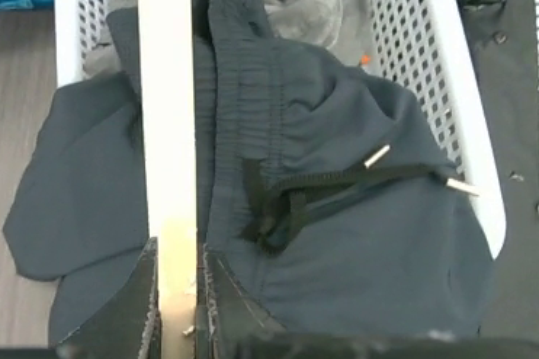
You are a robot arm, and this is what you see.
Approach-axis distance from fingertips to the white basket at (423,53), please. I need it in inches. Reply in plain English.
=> Roughly 9.2 inches.
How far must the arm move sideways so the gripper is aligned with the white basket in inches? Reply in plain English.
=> Something like 6.3 inches to the right.
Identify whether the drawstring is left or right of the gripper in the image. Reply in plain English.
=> Right, no doubt.
